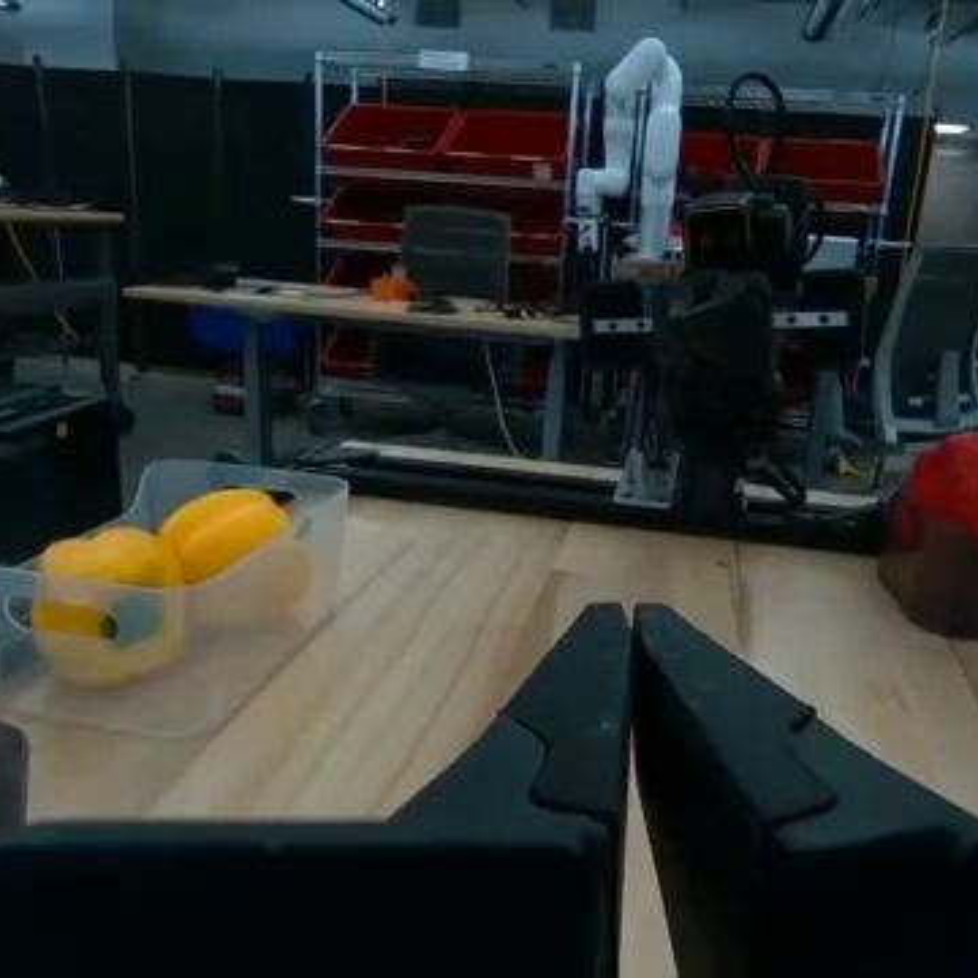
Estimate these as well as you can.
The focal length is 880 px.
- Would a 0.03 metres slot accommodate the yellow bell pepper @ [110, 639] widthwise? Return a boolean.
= false
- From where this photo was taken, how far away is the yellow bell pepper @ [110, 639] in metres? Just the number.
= 0.425
